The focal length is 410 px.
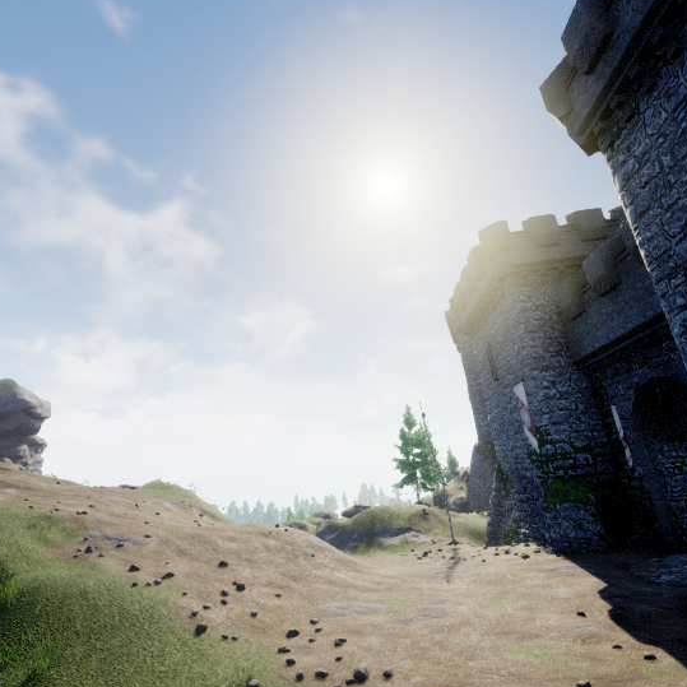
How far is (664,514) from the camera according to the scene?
57.0 ft

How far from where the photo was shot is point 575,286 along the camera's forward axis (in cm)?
2066

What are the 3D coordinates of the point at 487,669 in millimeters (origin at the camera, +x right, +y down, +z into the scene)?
(2775, 6325, 8244)

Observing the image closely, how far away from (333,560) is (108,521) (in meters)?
9.86

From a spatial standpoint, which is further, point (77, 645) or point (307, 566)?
point (307, 566)

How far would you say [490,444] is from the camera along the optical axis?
160 feet

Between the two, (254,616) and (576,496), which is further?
(576,496)

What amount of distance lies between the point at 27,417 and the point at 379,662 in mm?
87044

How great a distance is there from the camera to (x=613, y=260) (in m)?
17.7

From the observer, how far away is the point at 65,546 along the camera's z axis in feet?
48.0

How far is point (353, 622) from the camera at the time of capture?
11.5m

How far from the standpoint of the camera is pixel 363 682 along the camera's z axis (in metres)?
8.15

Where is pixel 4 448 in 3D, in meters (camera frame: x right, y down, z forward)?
(-61.43, 18.79, 71.65)

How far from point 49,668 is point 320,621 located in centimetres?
647

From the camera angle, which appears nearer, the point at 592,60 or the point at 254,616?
the point at 254,616

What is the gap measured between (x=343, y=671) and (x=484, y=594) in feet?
21.8

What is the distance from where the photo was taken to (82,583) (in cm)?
1162

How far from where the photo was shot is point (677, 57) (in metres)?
10.6

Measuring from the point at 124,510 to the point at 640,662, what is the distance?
2068cm

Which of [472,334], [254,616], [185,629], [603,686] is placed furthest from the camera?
[472,334]

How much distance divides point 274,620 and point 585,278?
20.0 meters

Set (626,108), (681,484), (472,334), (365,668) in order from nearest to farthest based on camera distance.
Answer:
(365,668), (626,108), (681,484), (472,334)

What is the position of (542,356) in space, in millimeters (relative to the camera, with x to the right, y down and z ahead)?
(10595, 635, 22379)
